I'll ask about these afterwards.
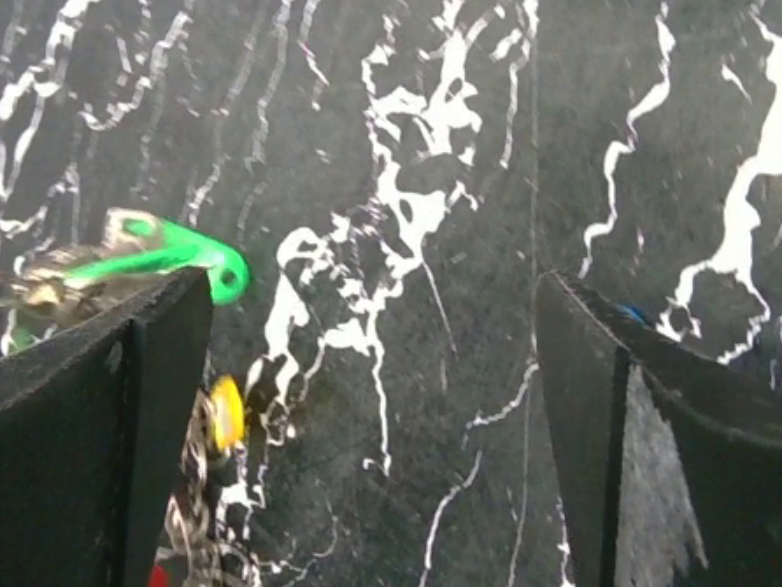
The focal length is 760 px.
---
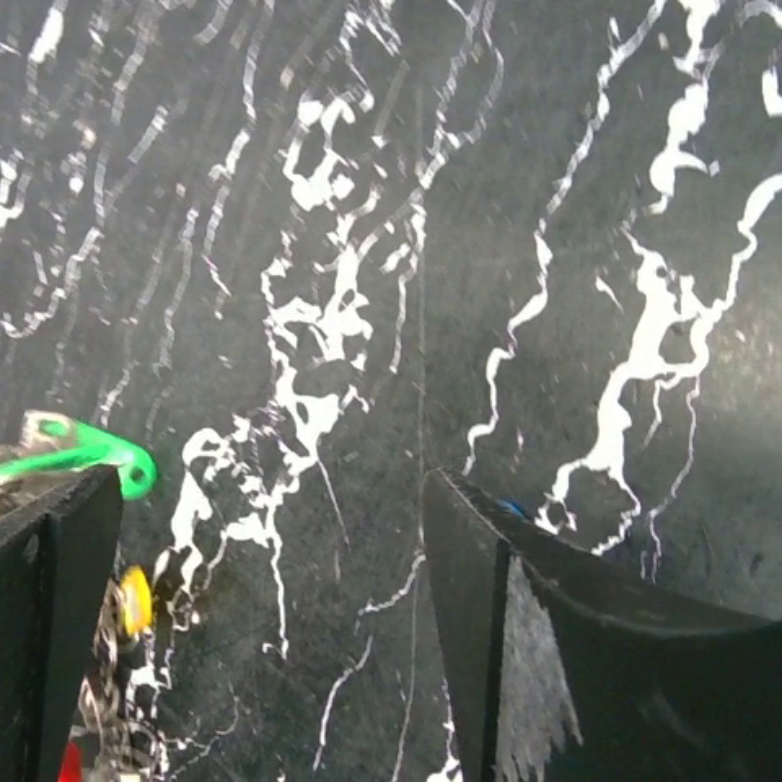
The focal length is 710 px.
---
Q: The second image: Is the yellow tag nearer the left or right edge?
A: Left
